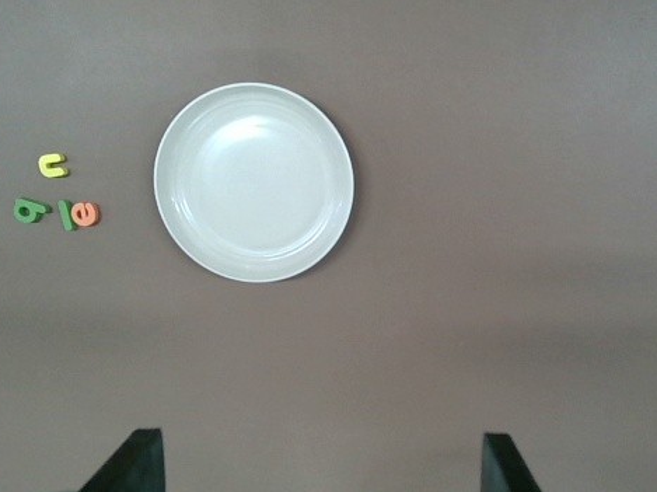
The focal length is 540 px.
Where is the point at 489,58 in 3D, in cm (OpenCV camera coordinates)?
(15.9, -18.5, 52.5)

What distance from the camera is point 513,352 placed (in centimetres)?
58.0

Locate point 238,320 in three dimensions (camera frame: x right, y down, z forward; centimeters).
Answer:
(-9.7, 8.1, 60.0)

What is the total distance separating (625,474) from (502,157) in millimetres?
393

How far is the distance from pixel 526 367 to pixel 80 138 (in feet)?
1.747

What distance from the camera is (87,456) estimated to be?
2.126 feet

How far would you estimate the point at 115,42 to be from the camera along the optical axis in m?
0.552

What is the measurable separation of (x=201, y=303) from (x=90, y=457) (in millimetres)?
237

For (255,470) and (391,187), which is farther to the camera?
(255,470)

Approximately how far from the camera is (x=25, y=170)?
1.921ft

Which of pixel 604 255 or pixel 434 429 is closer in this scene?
pixel 604 255

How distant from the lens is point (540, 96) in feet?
1.731

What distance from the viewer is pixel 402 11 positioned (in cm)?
52.3

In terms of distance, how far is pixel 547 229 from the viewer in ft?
1.812

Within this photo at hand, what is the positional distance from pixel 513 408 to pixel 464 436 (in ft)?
0.210

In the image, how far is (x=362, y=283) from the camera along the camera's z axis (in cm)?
58.0

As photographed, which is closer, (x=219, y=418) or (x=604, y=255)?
(x=604, y=255)

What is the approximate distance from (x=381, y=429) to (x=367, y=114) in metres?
0.347

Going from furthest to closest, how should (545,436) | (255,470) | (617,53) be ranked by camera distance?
(255,470)
(545,436)
(617,53)

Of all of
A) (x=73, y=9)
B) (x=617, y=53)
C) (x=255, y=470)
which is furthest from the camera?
(x=255, y=470)

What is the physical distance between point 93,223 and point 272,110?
0.228 metres

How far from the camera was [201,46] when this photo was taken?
0.546m

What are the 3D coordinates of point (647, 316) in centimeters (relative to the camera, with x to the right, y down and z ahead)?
(34.5, 7.6, 56.0)
